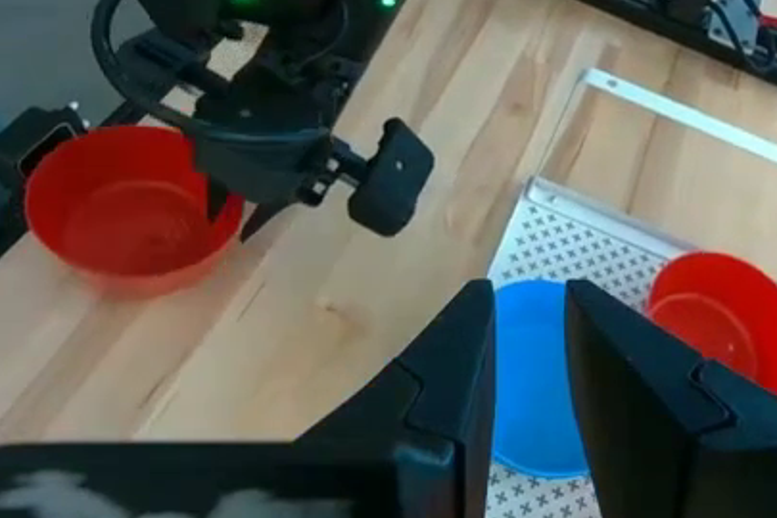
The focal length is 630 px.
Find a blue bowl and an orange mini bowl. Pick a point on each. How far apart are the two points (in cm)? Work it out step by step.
Blue bowl: pixel (536, 438), depth ≈ 39.1 cm
Orange mini bowl: pixel (117, 221), depth ≈ 41.7 cm
Offset in the image plane ≈ 30.9 cm
Depth offset = 41.7 − 39.1 = 2.6 cm
Total distance = √(offset in the image plane² + depth offset²) = √(30.9² + 2.6²) = 31.0 cm
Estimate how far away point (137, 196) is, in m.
0.429
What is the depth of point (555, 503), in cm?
38.2
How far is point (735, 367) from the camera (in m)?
0.453
